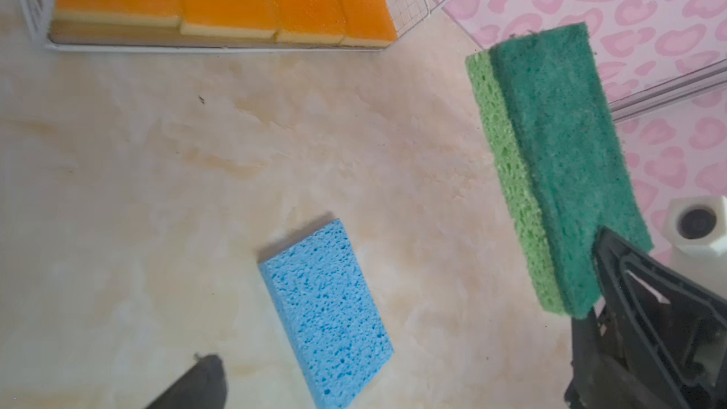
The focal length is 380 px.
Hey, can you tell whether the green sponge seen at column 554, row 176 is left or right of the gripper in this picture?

Right.

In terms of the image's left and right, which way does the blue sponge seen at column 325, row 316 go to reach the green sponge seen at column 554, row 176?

Right.

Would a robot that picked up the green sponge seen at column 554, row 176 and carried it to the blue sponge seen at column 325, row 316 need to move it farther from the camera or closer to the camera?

Farther.

